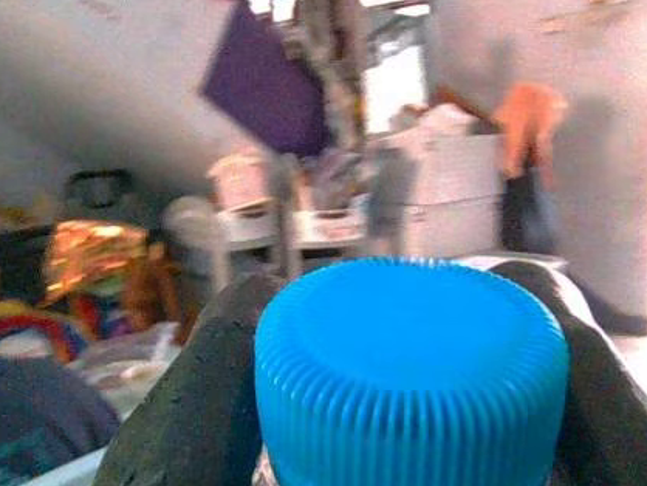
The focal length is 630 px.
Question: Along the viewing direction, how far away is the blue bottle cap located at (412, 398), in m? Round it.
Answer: About 0.06 m.

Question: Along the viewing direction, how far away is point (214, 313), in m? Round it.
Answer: About 0.07 m.

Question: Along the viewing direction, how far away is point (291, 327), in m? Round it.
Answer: About 0.06 m.

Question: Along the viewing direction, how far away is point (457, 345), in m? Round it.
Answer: About 0.06 m.

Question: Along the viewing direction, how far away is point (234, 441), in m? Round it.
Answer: About 0.06 m.

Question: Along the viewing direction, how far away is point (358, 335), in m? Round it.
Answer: About 0.06 m.

